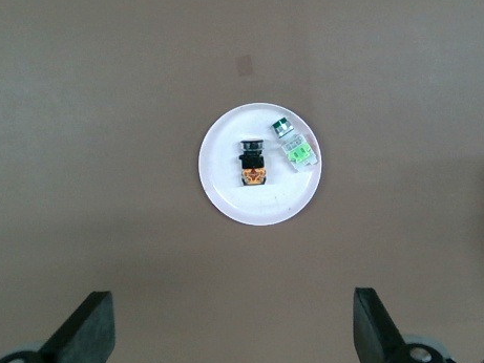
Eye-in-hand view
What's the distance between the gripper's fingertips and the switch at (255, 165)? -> Approx. 17 inches
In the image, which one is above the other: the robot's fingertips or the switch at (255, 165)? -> The switch at (255, 165)
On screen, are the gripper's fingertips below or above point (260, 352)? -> Above
